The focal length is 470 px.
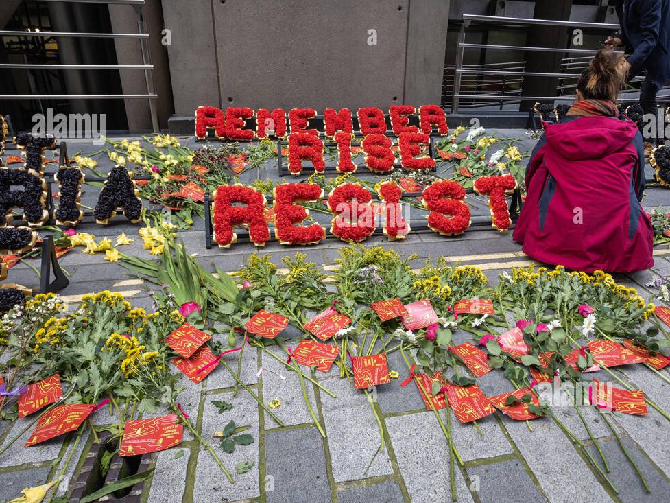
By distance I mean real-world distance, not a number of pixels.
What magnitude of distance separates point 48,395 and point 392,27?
702 centimetres

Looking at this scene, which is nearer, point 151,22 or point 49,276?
point 49,276

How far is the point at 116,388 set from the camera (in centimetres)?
243

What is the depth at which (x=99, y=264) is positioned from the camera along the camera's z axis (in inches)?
151

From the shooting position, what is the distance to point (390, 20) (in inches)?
291

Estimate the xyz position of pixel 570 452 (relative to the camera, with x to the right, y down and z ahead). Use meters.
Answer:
(1.06, 0.90, 2.03)

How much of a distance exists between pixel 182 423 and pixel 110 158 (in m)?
4.68

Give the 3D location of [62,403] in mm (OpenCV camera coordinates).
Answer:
(-1305, 729, 2385)

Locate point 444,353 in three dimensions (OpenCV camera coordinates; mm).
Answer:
(621, 569, 2600)

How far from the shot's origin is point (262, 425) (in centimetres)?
226

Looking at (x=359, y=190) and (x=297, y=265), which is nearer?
(x=297, y=265)

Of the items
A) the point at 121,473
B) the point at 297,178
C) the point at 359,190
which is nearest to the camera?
the point at 121,473

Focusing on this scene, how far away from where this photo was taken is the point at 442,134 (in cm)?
731

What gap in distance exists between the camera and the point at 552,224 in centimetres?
354

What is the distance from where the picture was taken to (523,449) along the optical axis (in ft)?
6.78

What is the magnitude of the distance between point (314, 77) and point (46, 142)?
12.9 ft

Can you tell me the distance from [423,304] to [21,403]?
84.6 inches

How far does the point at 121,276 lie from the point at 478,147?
513 cm

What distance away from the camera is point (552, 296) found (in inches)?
123

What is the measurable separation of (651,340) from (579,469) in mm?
1113

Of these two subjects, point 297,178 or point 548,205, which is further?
point 297,178

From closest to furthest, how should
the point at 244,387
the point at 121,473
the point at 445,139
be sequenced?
the point at 121,473, the point at 244,387, the point at 445,139

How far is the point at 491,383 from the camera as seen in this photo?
248 cm
